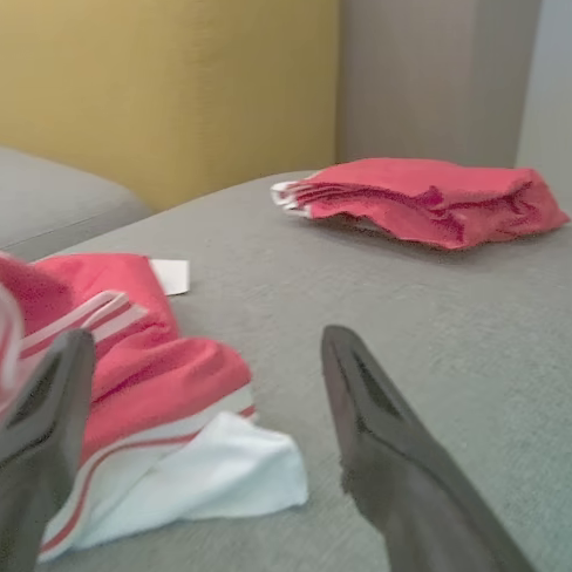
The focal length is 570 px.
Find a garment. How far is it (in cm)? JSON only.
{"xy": [445, 205], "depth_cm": 36.1}
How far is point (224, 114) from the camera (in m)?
0.72
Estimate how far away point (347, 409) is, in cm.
9.3
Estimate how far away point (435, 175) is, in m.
0.39
